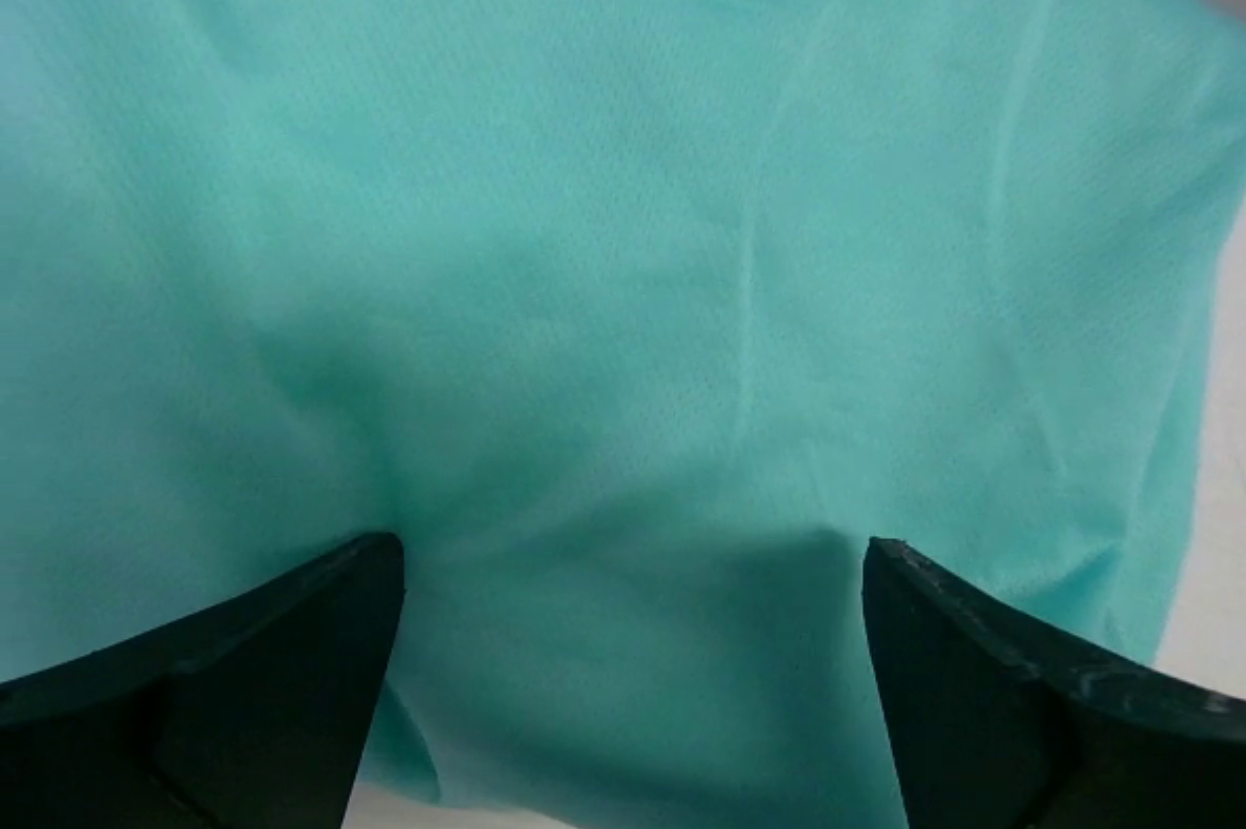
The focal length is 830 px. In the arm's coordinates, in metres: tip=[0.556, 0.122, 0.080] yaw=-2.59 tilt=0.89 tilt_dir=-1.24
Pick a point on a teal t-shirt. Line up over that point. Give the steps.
Teal t-shirt: at (695, 245)
Where the gripper would land: (616, 548)
Gap right in the picture: about 0.016 m
Gap up in the picture: about 0.060 m
Picture right, in the arm's axes = (cos(yaw), sin(yaw)) = (cos(-2.59), sin(-2.59)) = (-0.852, -0.524)
Picture up, in the arm's axes = (-sin(yaw), cos(yaw)) = (0.524, -0.852)
Move = gap right * picture right + gap up * picture up = 0.016 * (-0.852, -0.524) + 0.060 * (0.524, -0.852) = (0.018, -0.060) m
New position = tip + move = (0.556, 0.122) + (0.018, -0.060) = (0.574, 0.062) m
Length of the move = sqrt(0.018^2 + (-0.060)^2) = 0.063 m
Lined up already (within 0.02 m)? 0.063 >= 0.02, so no
